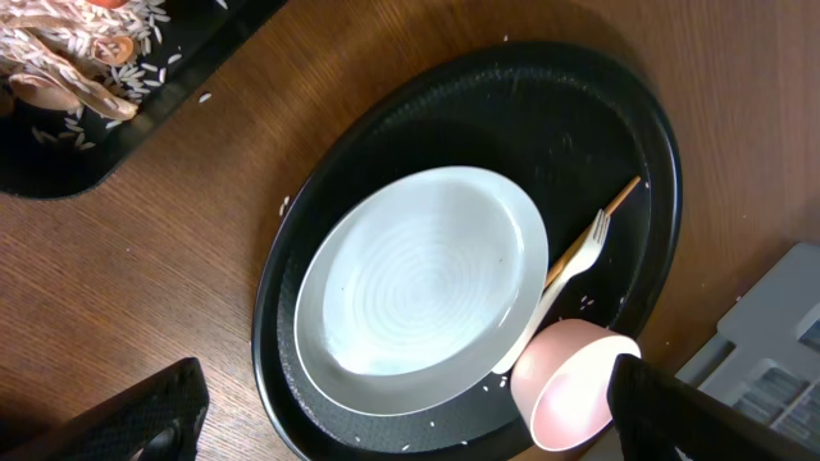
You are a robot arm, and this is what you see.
the black tray @ (531, 110) left/right of gripper - right
camera range to the black tray @ (531, 110) - 0.27 meters
Cam-frame TCP up/down to face the black tray @ (531, 110) - up
